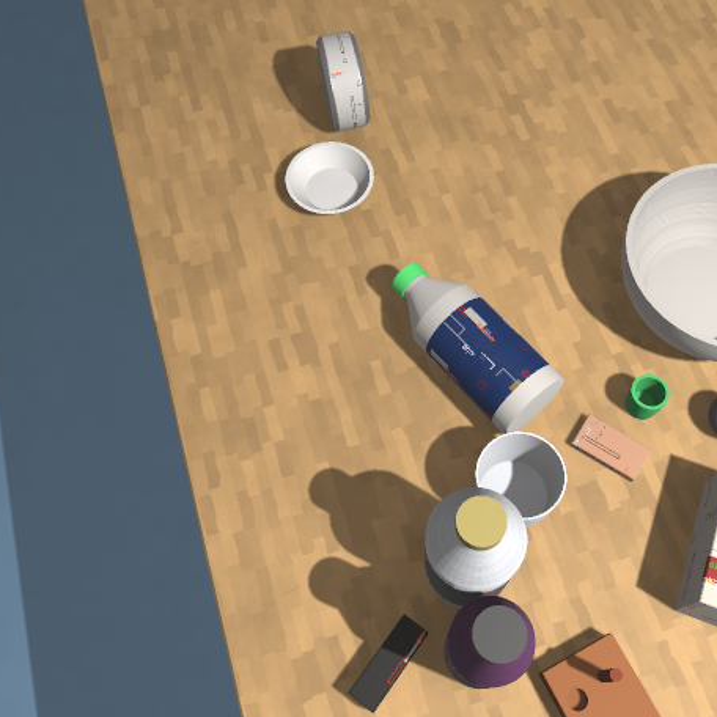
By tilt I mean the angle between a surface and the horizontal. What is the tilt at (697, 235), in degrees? Around 45 deg.
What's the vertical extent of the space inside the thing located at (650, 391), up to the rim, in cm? Around 2.7cm.
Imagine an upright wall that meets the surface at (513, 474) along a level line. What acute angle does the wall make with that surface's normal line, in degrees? Around 0 deg.
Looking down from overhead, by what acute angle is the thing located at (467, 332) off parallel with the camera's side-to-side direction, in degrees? Around 51 deg.
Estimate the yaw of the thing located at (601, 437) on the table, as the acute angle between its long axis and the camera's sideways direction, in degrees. Around 35 deg.
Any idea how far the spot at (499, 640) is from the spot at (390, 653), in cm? Around 15.6cm.
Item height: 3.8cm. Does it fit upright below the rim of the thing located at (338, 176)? No.
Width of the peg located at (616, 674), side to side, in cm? Around 0.8cm.
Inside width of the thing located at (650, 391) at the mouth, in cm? Around 2.5cm.
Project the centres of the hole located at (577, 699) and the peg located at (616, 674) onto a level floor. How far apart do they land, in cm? Around 2.5cm.
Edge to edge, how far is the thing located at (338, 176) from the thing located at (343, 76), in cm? Around 1.2cm.
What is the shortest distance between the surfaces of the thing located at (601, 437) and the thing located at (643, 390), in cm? Around 2.0cm.
